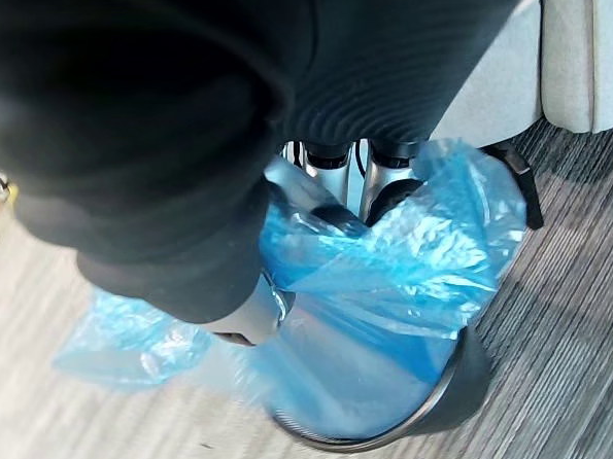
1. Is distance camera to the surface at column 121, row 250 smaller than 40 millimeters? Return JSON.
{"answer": false}
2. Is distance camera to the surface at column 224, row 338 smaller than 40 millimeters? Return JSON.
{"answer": false}
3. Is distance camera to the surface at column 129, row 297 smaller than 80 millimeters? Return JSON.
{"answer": true}
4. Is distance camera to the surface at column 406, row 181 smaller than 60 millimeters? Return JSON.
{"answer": false}
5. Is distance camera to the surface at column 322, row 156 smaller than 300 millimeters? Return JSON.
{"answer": true}
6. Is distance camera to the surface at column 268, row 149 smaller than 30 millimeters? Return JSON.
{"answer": false}
